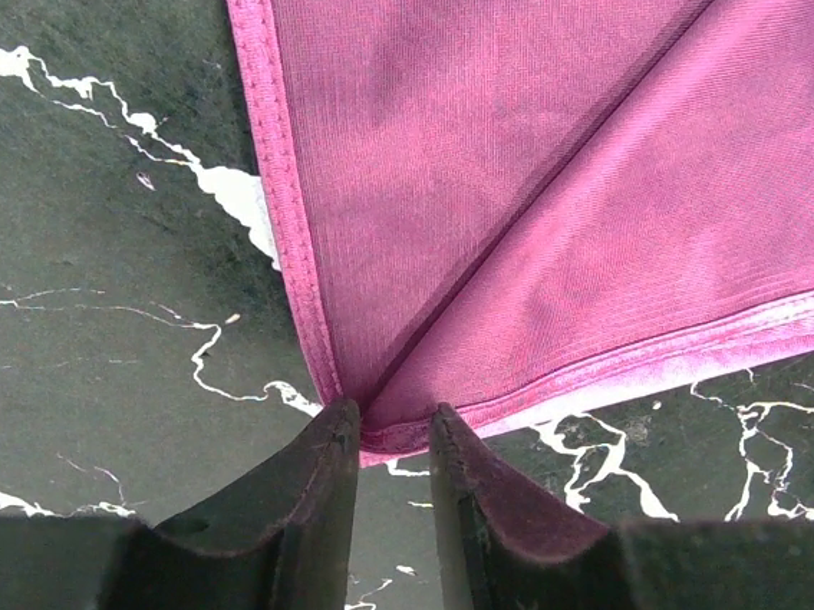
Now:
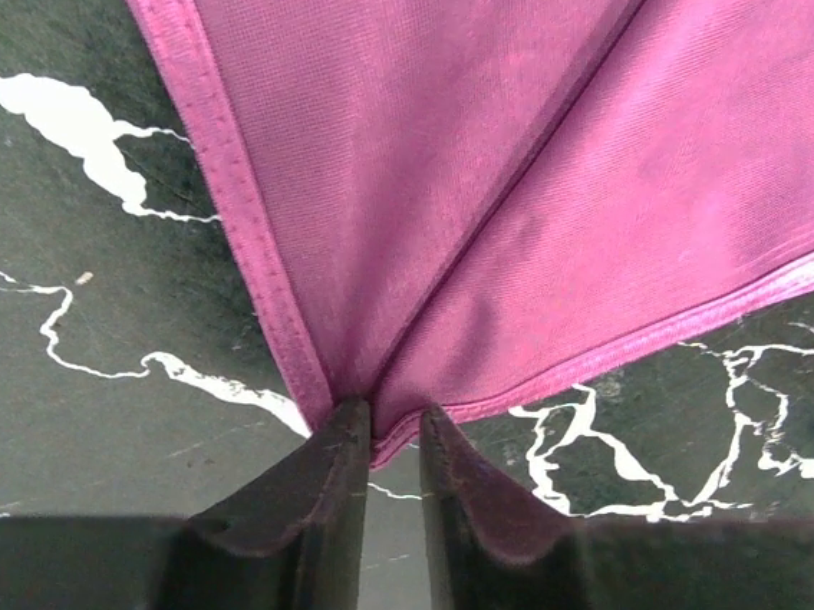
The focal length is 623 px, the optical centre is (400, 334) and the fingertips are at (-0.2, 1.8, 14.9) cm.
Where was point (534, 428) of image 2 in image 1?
[572, 464]
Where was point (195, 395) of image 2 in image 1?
[301, 418]
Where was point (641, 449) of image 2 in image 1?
[663, 489]
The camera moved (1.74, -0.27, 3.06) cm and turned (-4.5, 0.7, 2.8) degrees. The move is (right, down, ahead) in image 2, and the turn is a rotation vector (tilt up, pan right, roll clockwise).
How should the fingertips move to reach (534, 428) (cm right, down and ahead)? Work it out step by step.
Same point in image 1: (572, 464)
Lens distortion: small
With the camera's turn undone = (572, 464) rotated by (4.5, -0.7, -2.8) degrees = (567, 405)
Parallax in x = 567 − 534 = 33 px
Pixels from centre = 567 − 400 = 167 px
Depth = (focal length × move right − pixels from centre × move ahead) / parallax = (623 × 1.74 − 167 × 3.06) / 33 = (1084.02 − 511.02) / 33 = 573 / 33 = 17.4 cm
Right of the camera = (x − centre x) × depth / focal length = (534 − 400) × 17.4 / 623 = 3.7 cm
Down from the camera = (y − centre y) × depth / focal length = (428 − 334) × 17.4 / 623 = 2.6 cm
Offset = (right, down, depth) − fingertips = (3.7, 2.6, 17.4) − (-0.2, 1.8, 14.9) = (3.9, 0.8, 2.5) cm
If I closed now, would that point be between the fingertips? no
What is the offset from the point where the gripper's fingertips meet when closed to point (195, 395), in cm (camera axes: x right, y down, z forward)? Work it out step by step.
Same point in image 1: (301, 418)
Lens distortion: small
With the camera's turn undone = (301, 418) rotated by (4.5, -0.7, -2.8) degrees = (297, 374)
Parallax in x = 297 − 195 = 102 px
Pixels from centre = 297 − 400 = -103 px
Depth = (focal length × move right − pixels from centre × move ahead) / parallax = (623 × 1.74 − (-103) × 3.06) / 102 = (1084.02 − (-315.18)) / 102 = 1399.2 / 102 = 13.7 cm
Right of the camera = (x − centre x) × depth / focal length = (195 − 400) × 13.7 / 623 = -4.5 cm
Down from the camera = (y − centre y) × depth / focal length = (395 − 334) × 13.7 / 623 = 1.3 cm
Offset = (right, down, depth) − fingertips = (-4.5, 1.3, 13.7) − (-0.2, 1.8, 14.9) = (-4.3, -0.5, -1.2) cm
If I closed now, would that point be between the fingertips? maybe
